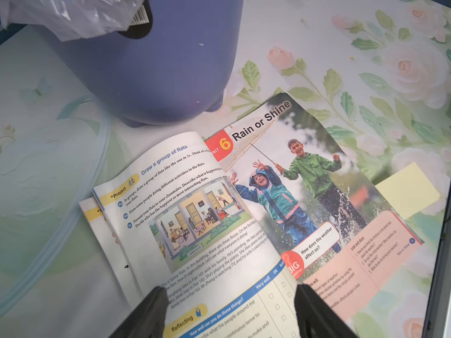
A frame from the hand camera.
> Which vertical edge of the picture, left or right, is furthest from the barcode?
right
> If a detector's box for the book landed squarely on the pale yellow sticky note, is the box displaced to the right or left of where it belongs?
right
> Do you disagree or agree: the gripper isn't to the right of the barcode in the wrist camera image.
disagree
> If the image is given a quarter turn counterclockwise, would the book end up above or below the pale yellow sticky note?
below
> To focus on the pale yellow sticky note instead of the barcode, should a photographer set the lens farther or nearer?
farther
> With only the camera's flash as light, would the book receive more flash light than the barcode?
no
